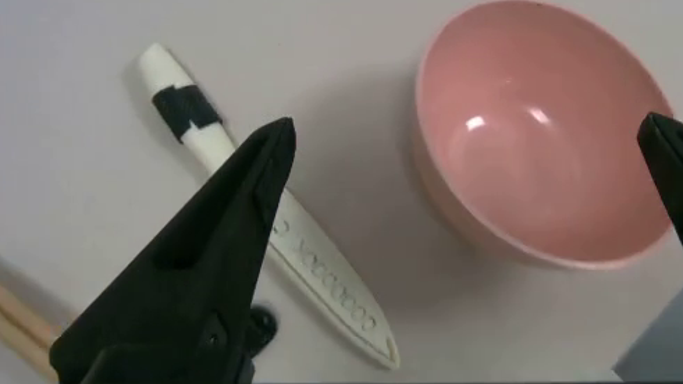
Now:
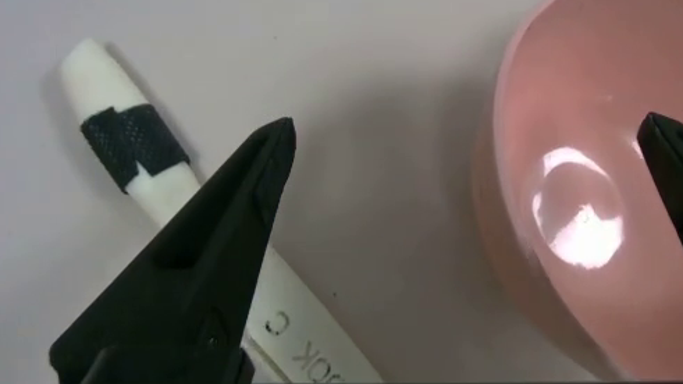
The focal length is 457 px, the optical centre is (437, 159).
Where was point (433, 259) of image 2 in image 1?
[394, 197]
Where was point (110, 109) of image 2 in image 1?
[171, 86]
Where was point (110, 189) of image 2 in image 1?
[170, 140]
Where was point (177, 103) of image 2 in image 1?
[212, 87]
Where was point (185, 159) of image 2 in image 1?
[219, 120]
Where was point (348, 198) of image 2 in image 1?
[333, 153]
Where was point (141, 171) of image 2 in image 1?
[192, 125]
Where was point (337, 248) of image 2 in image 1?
[324, 186]
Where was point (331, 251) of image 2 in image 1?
[320, 188]
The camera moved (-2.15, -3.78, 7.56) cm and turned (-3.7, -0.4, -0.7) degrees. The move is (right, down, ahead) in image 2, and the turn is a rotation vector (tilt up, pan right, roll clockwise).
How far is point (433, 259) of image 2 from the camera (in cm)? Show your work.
Match in image 1: (394, 197)
Lens distortion: small
Without the rotation = (394, 197) rotated by (3.7, 0.4, 0.7) degrees = (397, 167)
Shift in y = 167 - 259 = -92 px
Pixels from centre = 167 - 159 = 8 px
Depth = (focal length * move down - pixels from centre * move ahead) / shift = (457 * (-3.78) - 8 * 7.56) / (-92) = (-1727.46 - 60.48) / (-92) = -1787.94 / (-92) = 19.4 cm
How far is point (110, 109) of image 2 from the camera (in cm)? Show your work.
Match in image 1: (171, 86)
Lens distortion: small
Without the rotation = (171, 86) rotated by (3.7, 0.4, 0.7) degrees = (173, 52)
Shift in x = 173 - 110 = 63 px
Pixels from centre = 173 - 437 = -264 px
Depth = (focal length * move right - pixels from centre * move ahead) / shift = (457 * (-2.15) - (-264) * 7.56) / 63 = (-982.55 - (-1995.84)) / 63 = 1013.29 / 63 = 16.1 cm
